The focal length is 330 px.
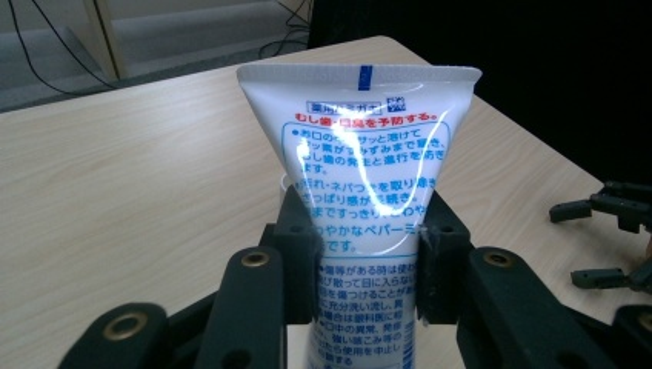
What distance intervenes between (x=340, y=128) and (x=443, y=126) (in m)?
0.03

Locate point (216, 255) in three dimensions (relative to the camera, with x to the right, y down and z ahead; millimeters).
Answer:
(-94, 61, 284)

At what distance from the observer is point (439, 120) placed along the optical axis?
8.4 centimetres

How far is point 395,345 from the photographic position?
0.278 ft

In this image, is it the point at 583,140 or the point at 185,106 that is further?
the point at 583,140

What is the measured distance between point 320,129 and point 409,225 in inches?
1.28

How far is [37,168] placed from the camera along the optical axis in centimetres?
30.4

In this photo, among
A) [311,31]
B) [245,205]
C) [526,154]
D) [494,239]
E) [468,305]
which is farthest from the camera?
[311,31]

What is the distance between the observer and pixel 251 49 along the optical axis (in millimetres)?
1824

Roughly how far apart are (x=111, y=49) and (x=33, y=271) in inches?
54.37

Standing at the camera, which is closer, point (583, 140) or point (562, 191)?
point (562, 191)

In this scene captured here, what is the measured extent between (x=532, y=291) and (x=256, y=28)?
6.710 feet

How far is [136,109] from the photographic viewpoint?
378 millimetres

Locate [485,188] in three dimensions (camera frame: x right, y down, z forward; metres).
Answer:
(0.196, 0.004, 0.410)

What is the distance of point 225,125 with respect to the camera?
1.282 feet

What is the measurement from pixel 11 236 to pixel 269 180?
213 millimetres

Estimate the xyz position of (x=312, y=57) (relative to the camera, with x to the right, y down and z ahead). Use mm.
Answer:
(-21, -203, 532)

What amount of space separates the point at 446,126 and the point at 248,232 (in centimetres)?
24.9

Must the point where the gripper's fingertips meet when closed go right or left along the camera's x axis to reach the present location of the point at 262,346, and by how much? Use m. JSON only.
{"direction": "left", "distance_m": 0.019}

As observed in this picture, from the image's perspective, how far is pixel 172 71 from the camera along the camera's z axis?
154.4cm

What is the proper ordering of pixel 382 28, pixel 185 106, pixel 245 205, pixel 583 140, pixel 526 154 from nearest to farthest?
pixel 245 205 < pixel 185 106 < pixel 526 154 < pixel 583 140 < pixel 382 28

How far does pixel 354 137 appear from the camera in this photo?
8.2 centimetres

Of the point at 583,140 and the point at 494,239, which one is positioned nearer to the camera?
the point at 494,239

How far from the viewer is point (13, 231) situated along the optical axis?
0.26 metres

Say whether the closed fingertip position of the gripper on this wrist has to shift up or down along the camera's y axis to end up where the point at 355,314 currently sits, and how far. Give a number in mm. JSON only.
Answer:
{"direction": "down", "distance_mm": 25}

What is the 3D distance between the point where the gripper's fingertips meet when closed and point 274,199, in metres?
0.23

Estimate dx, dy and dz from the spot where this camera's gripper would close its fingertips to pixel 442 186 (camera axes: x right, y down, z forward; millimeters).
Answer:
(128, -5, 282)
